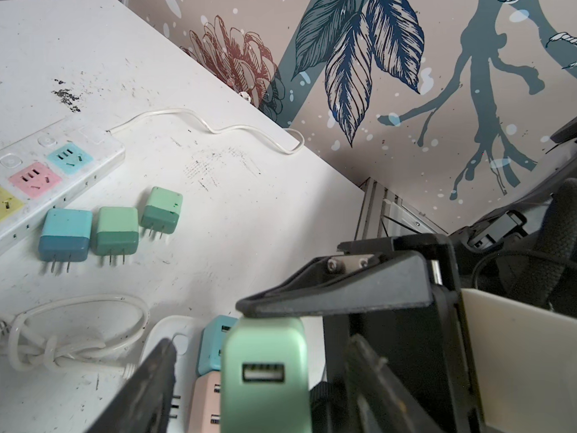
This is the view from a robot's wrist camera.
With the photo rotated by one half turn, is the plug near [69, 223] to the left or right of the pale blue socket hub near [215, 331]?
Right.
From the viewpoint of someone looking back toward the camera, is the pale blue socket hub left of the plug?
Yes.
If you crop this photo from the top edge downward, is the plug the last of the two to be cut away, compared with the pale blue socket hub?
No.
